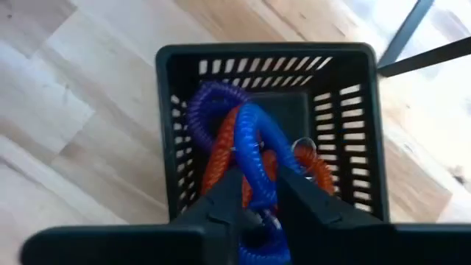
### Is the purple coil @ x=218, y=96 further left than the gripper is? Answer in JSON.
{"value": true}

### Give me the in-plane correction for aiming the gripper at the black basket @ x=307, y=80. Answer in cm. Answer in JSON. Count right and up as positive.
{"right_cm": 3.4, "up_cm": 3.2}

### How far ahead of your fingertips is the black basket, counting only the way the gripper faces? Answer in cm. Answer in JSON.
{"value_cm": 6.6}

